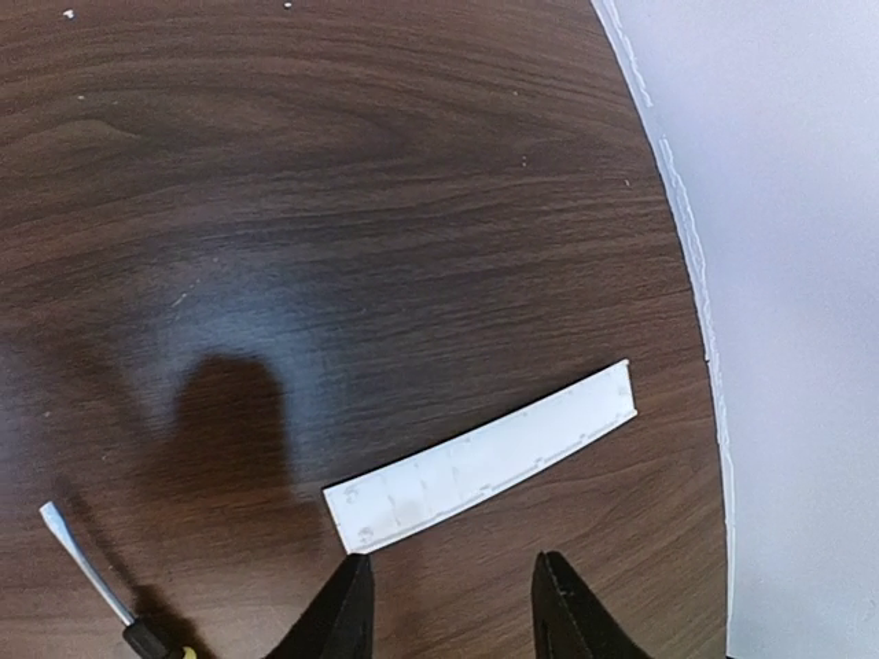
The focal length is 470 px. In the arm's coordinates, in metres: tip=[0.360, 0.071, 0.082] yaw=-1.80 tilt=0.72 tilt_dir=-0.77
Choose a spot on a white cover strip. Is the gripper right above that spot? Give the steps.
White cover strip: pixel (382, 507)
Going straight down, the gripper lands at: (369, 512)
Error right in the image ≈ 0.006 m
Error up in the image ≈ 0.001 m
Image right, in the arm's axes = (cos(yaw), sin(yaw)) = (cos(-1.80), sin(-1.80)) = (-0.227, -0.974)
Image up, in the arm's axes = (-sin(yaw), cos(yaw)) = (0.974, -0.227)
Move = error right * image right + error up * image up = 0.006 * (-0.227, -0.974) + 0.001 * (0.974, -0.227) = (0.000, -0.006) m
Goal = tip + move = (0.360, 0.071) + (0.000, -0.006) = (0.360, 0.065) m
Distance to move = sqrt(0.000^2 + (-0.006)^2) = 0.006 m
Lined up (within 0.02 m)? 0.006 < 0.02, so yes
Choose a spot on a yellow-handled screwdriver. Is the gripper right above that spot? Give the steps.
Yellow-handled screwdriver: pixel (142, 634)
Going straight down, the gripper lands at: (369, 512)
Error right in the image ≈ -0.085 m
Error up in the image ≈ -0.041 m
Image right, in the arm's axes = (cos(yaw), sin(yaw)) = (cos(-1.80), sin(-1.80)) = (-0.227, -0.974)
Image up, in the arm's axes = (-sin(yaw), cos(yaw)) = (0.974, -0.227)
Move = error right * image right + error up * image up = -0.085 * (-0.227, -0.974) + (-0.041) * (0.974, -0.227) = (-0.021, 0.092) m
Goal = tip + move = (0.360, 0.071) + (-0.021, 0.092) = (0.339, 0.163) m
Distance to move = sqrt((-0.021)^2 + 0.092^2) = 0.094 m
Lined up (within 0.02 m)? 0.094 >= 0.02, so no
